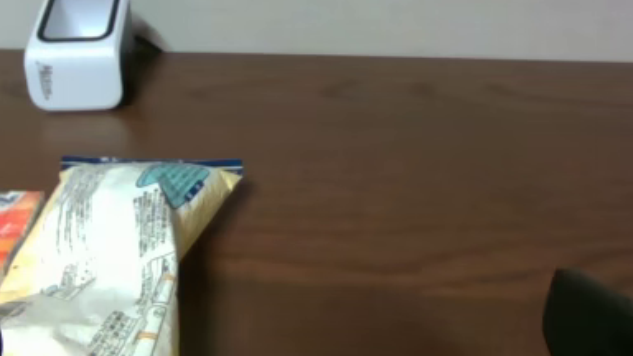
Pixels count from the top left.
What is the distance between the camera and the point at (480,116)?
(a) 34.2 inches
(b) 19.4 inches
(b)
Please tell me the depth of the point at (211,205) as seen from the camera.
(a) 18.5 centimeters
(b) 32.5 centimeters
(b)
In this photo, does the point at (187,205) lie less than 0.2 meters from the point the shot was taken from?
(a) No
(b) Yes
(a)
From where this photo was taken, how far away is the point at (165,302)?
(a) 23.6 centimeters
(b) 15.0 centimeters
(a)
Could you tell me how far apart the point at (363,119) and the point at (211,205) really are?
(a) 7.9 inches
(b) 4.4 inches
(a)
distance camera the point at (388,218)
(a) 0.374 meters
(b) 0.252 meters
(a)
